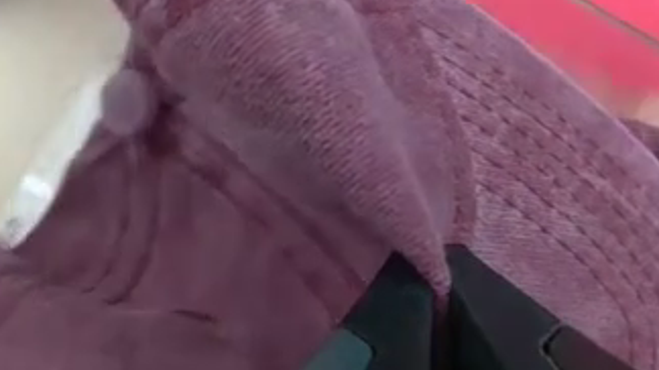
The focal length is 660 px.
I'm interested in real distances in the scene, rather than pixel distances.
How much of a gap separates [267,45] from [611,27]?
14.4cm

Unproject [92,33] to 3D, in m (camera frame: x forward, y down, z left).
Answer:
(0.230, -0.052, 0.081)

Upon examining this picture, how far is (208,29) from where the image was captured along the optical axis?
0.333 ft

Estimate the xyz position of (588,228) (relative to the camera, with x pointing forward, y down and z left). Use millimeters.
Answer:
(121, 8, -49)

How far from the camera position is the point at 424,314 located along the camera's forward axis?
0.256ft

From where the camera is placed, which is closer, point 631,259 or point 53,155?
point 631,259

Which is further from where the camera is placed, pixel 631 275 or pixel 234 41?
pixel 631 275

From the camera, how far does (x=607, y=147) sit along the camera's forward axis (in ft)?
0.398

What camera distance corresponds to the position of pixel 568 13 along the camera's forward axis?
0.204 m

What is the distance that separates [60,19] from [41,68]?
18mm

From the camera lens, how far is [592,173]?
12.1 cm

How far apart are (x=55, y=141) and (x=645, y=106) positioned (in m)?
0.215

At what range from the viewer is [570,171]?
0.121m

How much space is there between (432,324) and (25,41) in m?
0.199

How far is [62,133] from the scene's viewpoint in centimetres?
22.5

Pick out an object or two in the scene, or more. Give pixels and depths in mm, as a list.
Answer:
- hat [326, 98]: 101 mm

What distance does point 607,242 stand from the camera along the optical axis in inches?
4.78

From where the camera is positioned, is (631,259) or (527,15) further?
(527,15)
